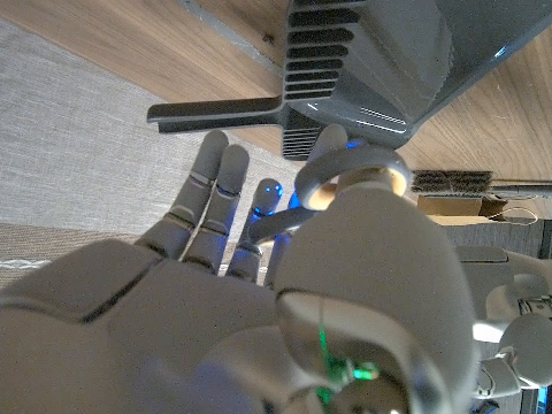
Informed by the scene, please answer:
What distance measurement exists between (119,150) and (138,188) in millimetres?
67

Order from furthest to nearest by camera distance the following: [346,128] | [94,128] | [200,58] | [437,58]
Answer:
[94,128]
[346,128]
[200,58]
[437,58]

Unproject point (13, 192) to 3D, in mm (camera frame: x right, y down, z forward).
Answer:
(-377, -18, 369)

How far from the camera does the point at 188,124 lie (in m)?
0.25

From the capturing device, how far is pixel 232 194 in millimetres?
129

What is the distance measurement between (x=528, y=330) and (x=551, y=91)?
8.67 inches

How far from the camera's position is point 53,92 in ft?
1.29

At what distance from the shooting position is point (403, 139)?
37.7 centimetres

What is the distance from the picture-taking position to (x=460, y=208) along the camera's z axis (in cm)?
57.4

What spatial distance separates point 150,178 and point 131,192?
3.9cm

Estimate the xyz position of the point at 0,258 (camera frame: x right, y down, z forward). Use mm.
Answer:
(-391, 68, 364)

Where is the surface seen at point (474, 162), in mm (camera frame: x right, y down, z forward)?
(349, -71, 451)

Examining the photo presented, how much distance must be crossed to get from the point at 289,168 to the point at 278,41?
0.42 metres

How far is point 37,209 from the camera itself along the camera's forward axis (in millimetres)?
386

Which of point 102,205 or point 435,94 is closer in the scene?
point 435,94

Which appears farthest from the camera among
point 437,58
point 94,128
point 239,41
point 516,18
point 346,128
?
point 94,128

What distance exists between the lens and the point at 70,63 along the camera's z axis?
403 mm

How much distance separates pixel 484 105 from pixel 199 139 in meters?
0.47

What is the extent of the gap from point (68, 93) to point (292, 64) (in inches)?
16.22

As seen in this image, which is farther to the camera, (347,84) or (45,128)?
(45,128)

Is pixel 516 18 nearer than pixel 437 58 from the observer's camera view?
Yes

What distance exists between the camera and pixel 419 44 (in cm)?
23.6

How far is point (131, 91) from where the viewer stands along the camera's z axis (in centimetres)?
45.6
